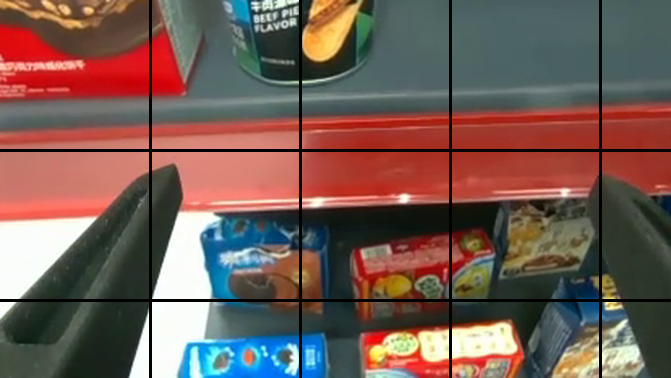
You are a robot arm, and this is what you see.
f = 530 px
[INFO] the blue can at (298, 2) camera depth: 21.9 centimetres.
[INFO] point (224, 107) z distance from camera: 23.6 centimetres.
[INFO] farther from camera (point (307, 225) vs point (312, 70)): Point (307, 225).
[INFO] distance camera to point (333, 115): 23.2 centimetres.
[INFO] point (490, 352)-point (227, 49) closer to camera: Point (227, 49).
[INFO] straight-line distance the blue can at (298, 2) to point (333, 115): 4.8 centimetres.
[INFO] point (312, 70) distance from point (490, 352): 35.2 centimetres.
